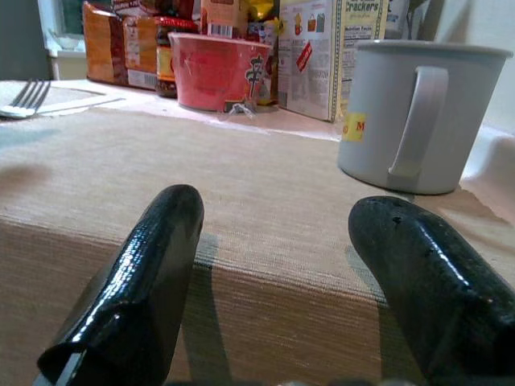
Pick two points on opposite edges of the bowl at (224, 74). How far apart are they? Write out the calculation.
Physical span ~ 11.3 cm
Opposite edges: (173, 68), (261, 79)
Apparent span = sqrt((261 - 173)**2 + (79 - 68)**2) = 89 px
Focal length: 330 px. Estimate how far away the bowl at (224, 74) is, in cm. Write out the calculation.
Distance from the camera = focal length * physical span / apparent span = 330 * 11.3 / 89 = 41.9 cm
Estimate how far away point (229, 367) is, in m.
0.115
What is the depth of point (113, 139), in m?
0.236
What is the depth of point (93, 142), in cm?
22.4
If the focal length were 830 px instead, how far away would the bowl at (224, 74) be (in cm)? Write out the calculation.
Distance from the camera = focal length * physical span / apparent span = 830 * 11.3 / 89 = 105.4 cm
